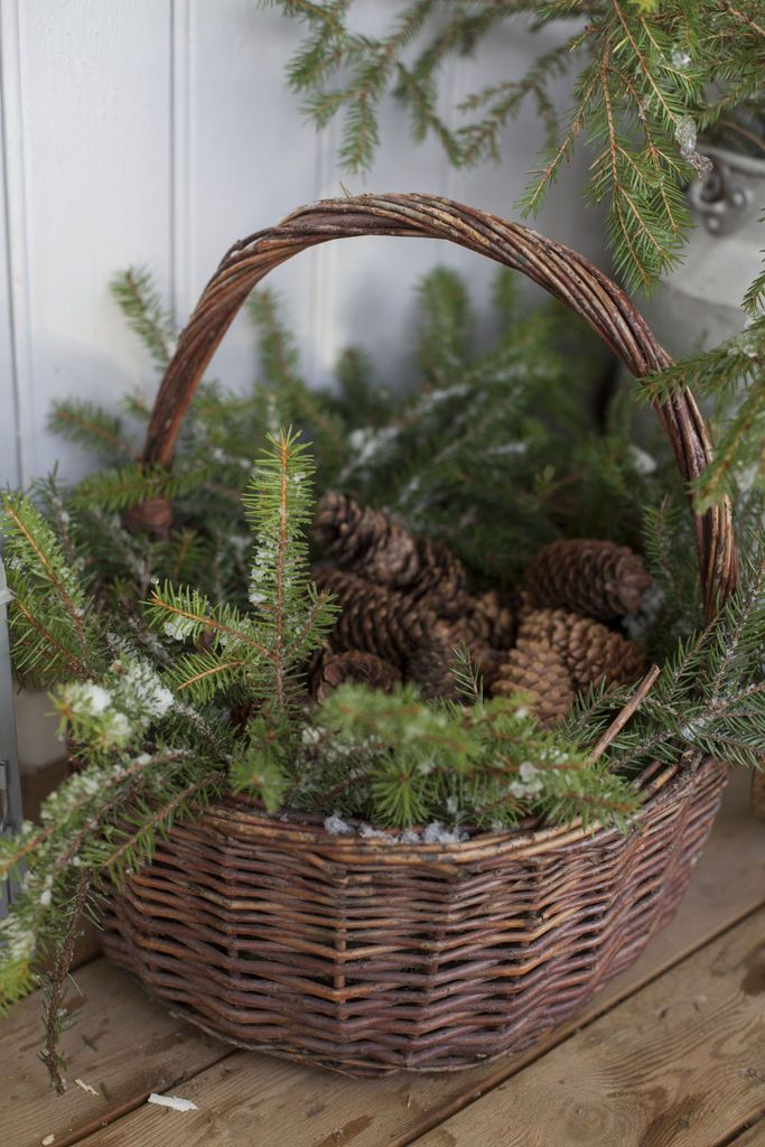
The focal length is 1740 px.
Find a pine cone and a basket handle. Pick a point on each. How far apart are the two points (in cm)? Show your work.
Pine cone: pixel (390, 555), depth: about 103.8 cm
Basket handle: pixel (479, 240), depth: about 85.8 cm
Offset across the image: about 15.9 cm
Depth offset = 103.8 - 85.8 = 18.0 cm
Total distance = sqrt(offset across the image^2 + depth offset^2) = sqrt(15.9^2 + 18.0^2) = 24.0 cm
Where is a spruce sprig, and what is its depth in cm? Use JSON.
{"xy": [271, 595], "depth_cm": 83.8}
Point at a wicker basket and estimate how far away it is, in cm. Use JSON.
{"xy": [414, 904], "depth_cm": 83.0}
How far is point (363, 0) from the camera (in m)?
1.090
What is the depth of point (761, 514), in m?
0.996
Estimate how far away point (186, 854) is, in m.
0.851
